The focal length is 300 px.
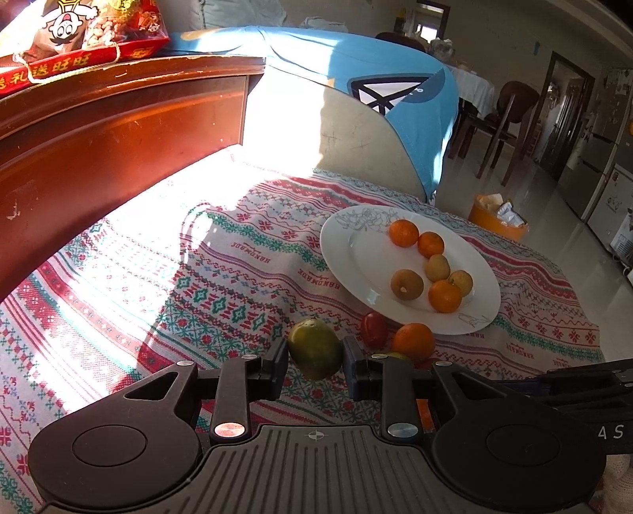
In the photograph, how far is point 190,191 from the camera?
31.7cm

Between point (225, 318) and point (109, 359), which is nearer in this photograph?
point (109, 359)

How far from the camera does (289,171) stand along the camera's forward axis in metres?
0.412

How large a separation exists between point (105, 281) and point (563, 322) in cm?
48.3

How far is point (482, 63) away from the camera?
268.9 cm

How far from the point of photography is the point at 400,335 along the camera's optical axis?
0.199 meters

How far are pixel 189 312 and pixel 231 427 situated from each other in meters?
0.157

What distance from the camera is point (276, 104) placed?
1.360ft

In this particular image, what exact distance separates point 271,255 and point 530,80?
183.08 inches

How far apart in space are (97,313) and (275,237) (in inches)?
7.23

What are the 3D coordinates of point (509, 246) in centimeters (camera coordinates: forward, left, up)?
(38.7, -29.7, 4.1)

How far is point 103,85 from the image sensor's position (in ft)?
0.542

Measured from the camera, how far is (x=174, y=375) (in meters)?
0.083

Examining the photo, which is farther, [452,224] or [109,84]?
[452,224]

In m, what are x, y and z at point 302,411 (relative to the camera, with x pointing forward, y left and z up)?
(0.167, 0.009, -0.085)

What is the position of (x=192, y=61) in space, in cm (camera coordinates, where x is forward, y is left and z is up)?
(24.5, 13.9, 23.6)

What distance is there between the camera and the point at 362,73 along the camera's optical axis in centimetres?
34.1

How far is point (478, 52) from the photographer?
263.2 cm

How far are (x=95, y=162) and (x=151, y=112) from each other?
0.085 m

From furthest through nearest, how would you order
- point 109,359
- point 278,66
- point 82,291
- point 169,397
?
point 278,66 > point 82,291 > point 109,359 > point 169,397

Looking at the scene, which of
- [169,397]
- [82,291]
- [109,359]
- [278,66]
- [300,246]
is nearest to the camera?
[169,397]

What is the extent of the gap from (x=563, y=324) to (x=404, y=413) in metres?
0.341

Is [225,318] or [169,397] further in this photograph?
[225,318]
